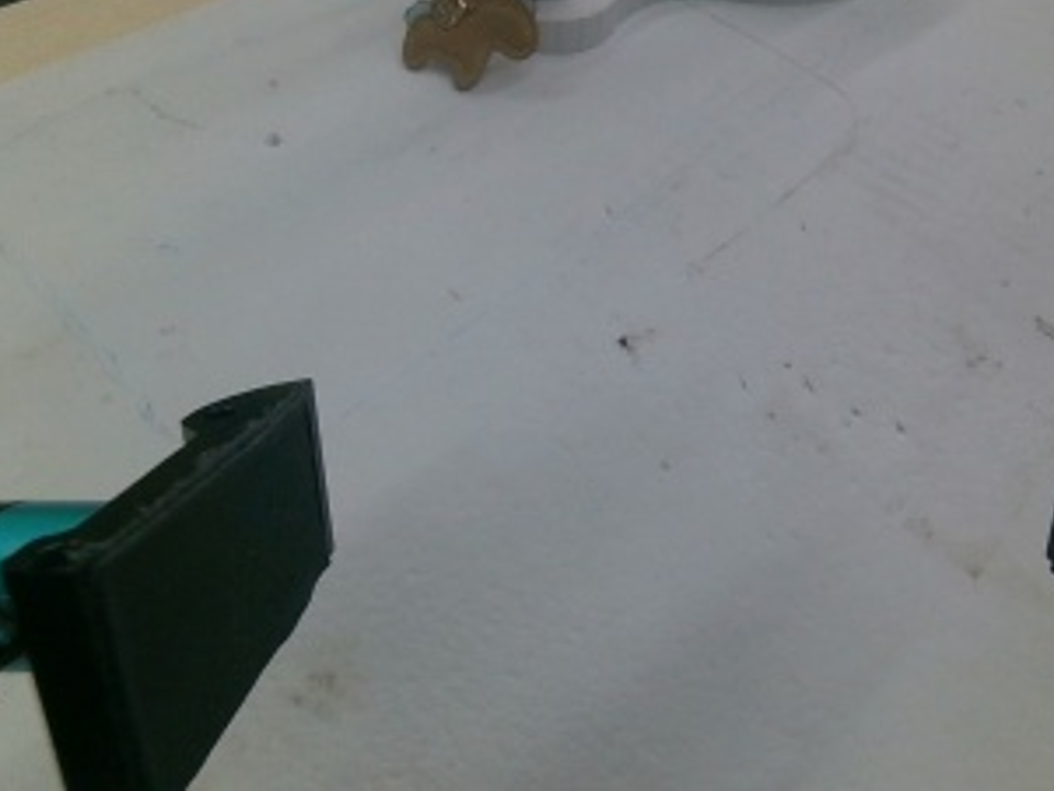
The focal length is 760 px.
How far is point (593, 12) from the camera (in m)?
0.319
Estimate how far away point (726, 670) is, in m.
0.189
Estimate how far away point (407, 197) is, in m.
0.269
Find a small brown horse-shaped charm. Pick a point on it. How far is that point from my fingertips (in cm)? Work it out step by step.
Where the fingertips would meet: at (678, 421), depth ~ 11.4 cm
Small brown horse-shaped charm: at (470, 33), depth ~ 29.9 cm
Ahead = object depth - fingertip depth = 29.9 - 11.4 = 18.5 cm
Right of the fingertips ~ -6.6 cm
Down from the fingertips ~ -14.1 cm
Distance = sqrt(ahead**2 + right**2 + down**2) = sqrt(18.5**2 + (-6.6)**2 + (-14.1)**2) = 24.2 cm
